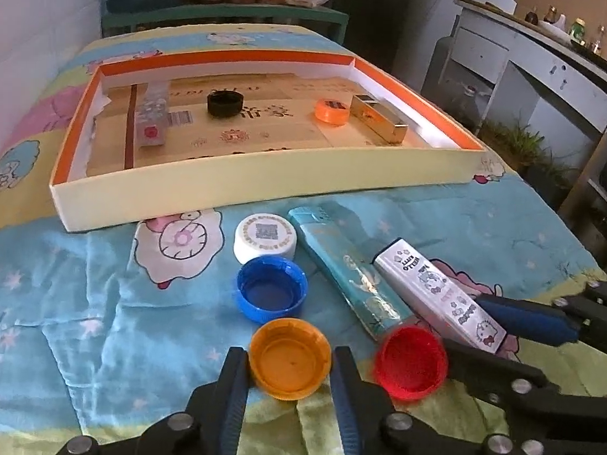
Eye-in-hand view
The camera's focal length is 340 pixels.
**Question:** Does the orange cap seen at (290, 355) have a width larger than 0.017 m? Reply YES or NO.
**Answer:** YES

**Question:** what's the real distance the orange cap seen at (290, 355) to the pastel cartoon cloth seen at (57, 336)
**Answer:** 0.102 m

